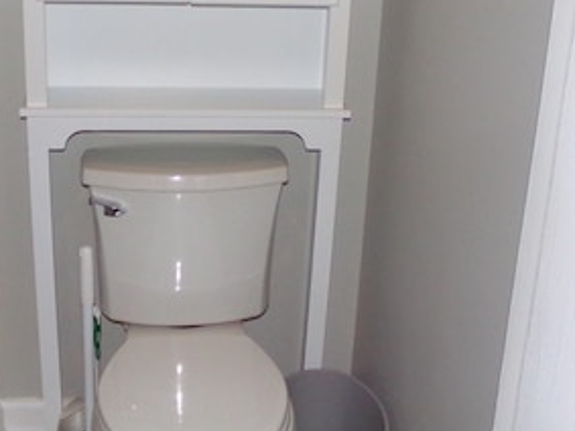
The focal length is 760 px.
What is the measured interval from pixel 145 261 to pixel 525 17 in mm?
956

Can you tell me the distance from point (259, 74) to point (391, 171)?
39cm

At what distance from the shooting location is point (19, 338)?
77.1 inches

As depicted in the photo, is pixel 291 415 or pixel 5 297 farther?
pixel 5 297

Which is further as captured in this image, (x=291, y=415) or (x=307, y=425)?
(x=307, y=425)

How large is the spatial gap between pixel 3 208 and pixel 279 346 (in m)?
0.81

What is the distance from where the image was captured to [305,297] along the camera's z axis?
1.97 m

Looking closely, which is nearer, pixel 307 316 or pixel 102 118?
pixel 102 118

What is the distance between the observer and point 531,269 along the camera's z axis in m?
0.91

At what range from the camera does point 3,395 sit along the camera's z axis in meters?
2.01

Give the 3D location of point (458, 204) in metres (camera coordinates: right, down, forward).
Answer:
(0.30, -0.02, 1.37)

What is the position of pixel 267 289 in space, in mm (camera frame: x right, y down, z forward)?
(-51, 173, 1835)

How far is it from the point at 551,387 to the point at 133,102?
1.17 meters

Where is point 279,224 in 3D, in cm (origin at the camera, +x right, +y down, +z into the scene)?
(-2, 2, 194)

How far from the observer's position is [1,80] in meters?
1.70

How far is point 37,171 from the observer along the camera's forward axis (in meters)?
1.64

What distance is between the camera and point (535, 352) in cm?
78

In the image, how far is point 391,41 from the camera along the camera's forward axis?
170cm

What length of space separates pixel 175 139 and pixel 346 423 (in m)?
0.80

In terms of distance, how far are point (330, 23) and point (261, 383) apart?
0.78m

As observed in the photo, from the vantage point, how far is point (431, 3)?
1462mm
